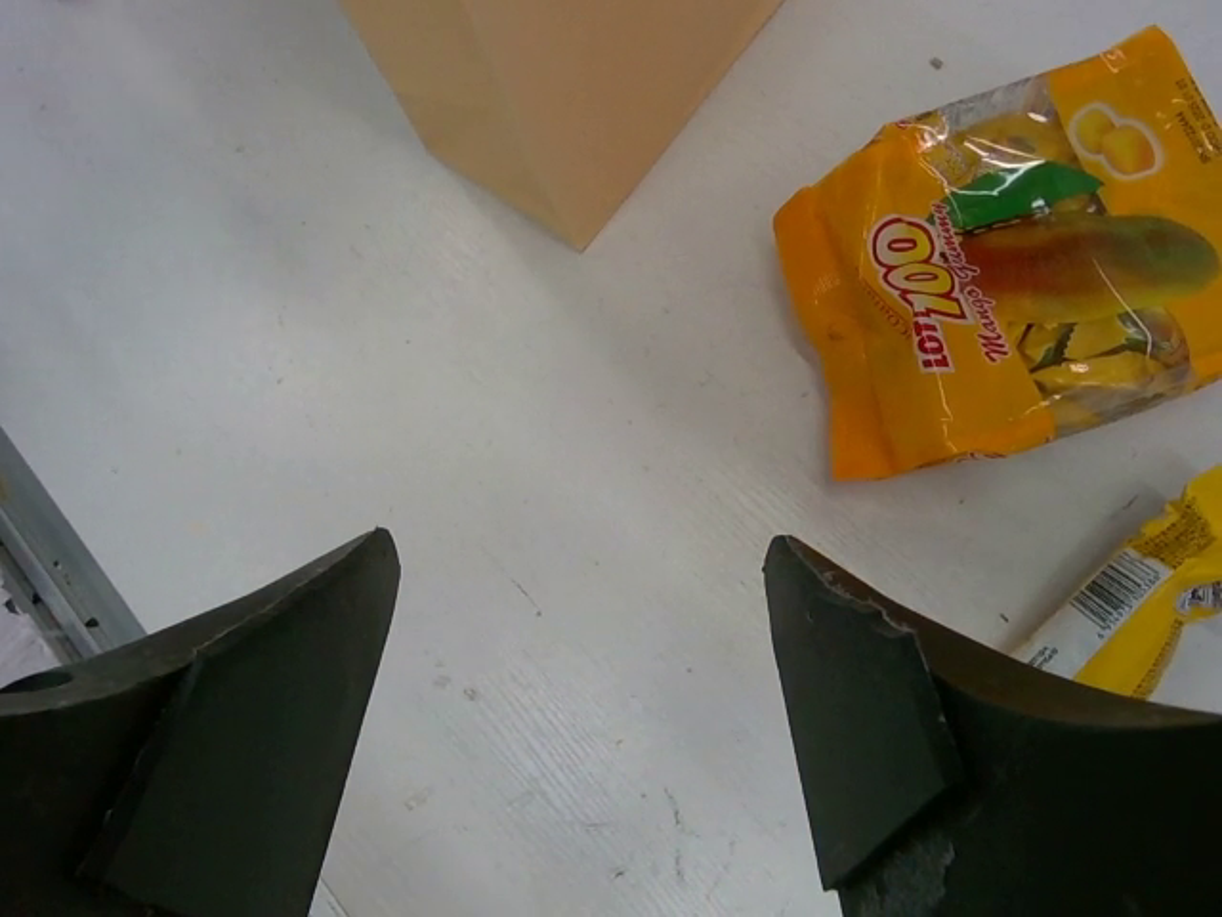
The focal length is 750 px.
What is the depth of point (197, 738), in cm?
7.8
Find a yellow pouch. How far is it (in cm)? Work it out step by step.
Pixel: (1003, 272)
Endpoints: (953, 105), (1075, 431)
Span in the image = √((1075 − 953)² + (431 − 105)²) = 348 px
Real span ≈ 13.6 cm
Depth = focal length × real span / span in the image = 750 × 13.6 / 348 = 29.3 cm
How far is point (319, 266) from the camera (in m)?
0.40
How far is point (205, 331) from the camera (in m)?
0.40
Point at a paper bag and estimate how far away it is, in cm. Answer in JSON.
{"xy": [554, 100], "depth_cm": 28.6}
